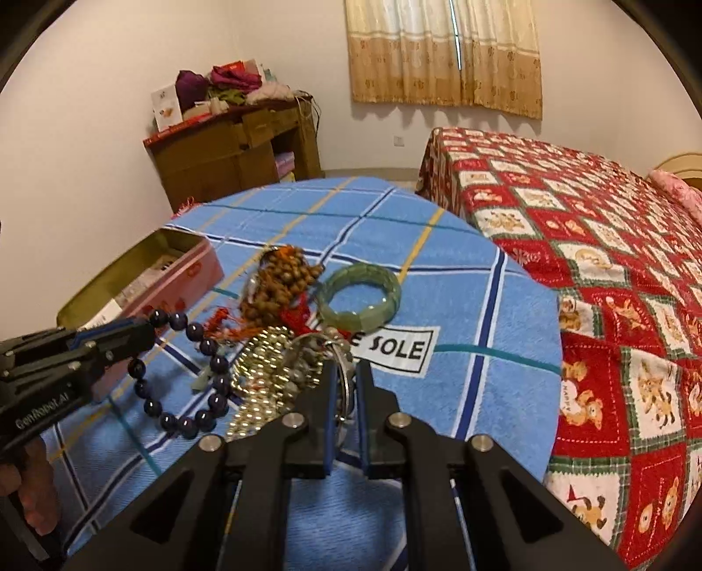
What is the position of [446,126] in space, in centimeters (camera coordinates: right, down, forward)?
(80.6, -134.0, 165.3)

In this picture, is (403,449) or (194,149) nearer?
(403,449)

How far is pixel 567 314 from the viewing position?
0.533 feet

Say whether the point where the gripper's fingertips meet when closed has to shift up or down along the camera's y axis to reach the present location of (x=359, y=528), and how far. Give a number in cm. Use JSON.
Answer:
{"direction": "down", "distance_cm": 6.3}

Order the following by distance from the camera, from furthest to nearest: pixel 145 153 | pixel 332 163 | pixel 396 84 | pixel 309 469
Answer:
pixel 332 163
pixel 396 84
pixel 145 153
pixel 309 469

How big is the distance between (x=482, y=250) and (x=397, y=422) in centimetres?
19.8

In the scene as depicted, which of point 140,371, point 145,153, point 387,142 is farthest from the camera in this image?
point 387,142

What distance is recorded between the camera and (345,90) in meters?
1.61

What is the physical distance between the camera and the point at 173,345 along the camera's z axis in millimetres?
201

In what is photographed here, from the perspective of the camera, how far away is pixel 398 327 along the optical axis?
0.596 ft

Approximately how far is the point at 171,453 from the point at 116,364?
0.11 m

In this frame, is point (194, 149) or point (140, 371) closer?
point (140, 371)

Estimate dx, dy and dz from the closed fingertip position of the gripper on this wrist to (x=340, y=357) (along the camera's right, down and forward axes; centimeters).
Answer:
(-0.2, -0.8, 0.5)

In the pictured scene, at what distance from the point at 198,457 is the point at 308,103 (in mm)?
2190

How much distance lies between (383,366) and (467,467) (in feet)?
0.34

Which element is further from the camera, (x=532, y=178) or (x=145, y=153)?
(x=145, y=153)

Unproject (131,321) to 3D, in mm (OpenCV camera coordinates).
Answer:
(-133, 14, 132)

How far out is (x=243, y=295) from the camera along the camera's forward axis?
213 millimetres

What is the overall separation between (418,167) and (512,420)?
2.25 metres

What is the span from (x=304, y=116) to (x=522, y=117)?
169.9 cm

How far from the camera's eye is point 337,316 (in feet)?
0.60

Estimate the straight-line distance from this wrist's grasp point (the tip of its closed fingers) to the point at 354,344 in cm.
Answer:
5.2

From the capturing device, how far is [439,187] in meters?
0.83

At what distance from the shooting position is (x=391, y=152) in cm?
192.5

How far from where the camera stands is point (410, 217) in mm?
288

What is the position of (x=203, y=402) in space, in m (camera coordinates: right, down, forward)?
(-0.095, 0.070, 0.157)

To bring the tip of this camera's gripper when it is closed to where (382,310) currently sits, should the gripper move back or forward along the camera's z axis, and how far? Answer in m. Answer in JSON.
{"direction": "forward", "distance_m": 0.052}
